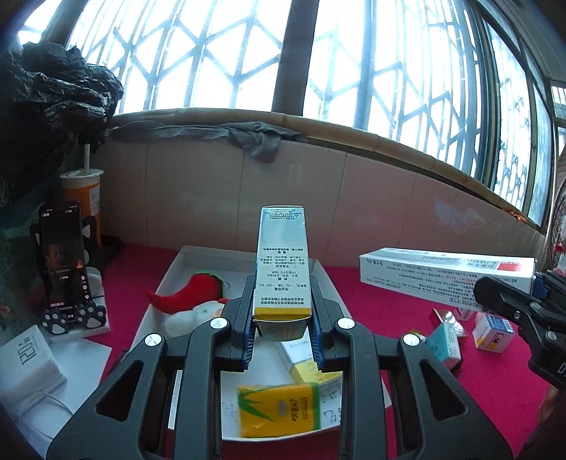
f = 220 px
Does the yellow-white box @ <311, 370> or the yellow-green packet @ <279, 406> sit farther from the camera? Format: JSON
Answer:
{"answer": "yellow-white box"}
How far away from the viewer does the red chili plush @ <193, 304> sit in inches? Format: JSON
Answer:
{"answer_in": 9.9}
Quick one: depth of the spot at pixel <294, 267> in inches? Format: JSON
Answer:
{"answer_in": 3.9}
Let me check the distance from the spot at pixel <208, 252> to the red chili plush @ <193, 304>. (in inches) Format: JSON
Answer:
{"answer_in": 5.6}
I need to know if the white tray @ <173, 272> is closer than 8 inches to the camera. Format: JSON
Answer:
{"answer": false}
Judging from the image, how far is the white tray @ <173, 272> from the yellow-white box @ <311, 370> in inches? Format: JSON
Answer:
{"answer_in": 9.8}
